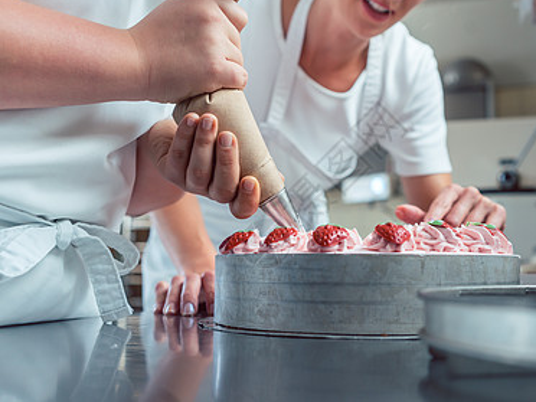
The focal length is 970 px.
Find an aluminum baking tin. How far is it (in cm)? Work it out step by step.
Position in the image: (343, 291)
Opposite edges: (216, 300), (519, 277)
Apparent span = sqrt((519 - 216)^2 + (300 - 277)^2) = 304 px
True span: about 25.3 cm
Distance from the camera = focal length * true span / apparent span = 970 * 25.3 / 304 = 80.7 cm
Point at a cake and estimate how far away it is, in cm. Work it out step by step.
Position in the image: (375, 241)
Opposite edges: (219, 247), (507, 241)
Apparent span = sqrt((507 - 219)^2 + (247 - 241)^2) = 288 px
True span: about 25.9 cm
Distance from the camera = focal length * true span / apparent span = 970 * 25.9 / 288 = 87.2 cm
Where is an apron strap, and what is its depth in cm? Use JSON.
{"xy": [291, 56], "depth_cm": 124.6}
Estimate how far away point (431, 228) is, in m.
0.894
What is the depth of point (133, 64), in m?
0.811
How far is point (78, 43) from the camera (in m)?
0.790
